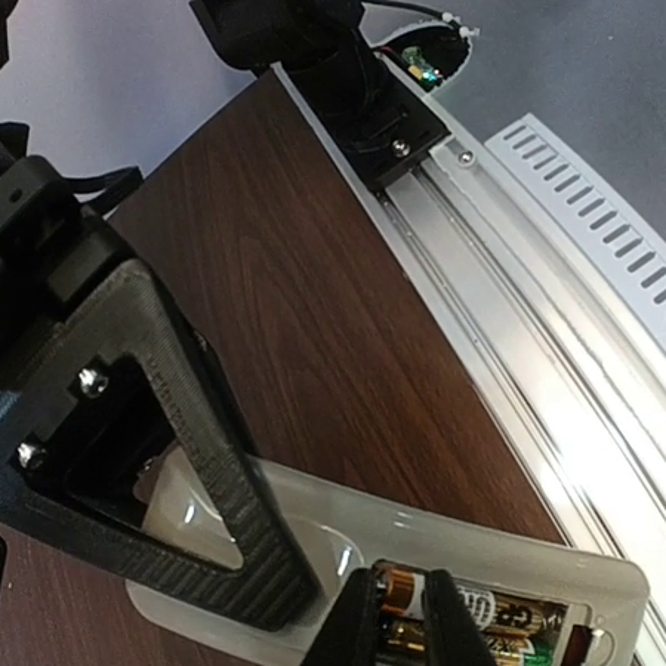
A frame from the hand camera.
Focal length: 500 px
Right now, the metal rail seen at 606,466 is 16 cm from the gripper tips.
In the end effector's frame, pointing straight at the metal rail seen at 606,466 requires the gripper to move down.
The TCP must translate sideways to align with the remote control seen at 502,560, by 2 cm to the right.
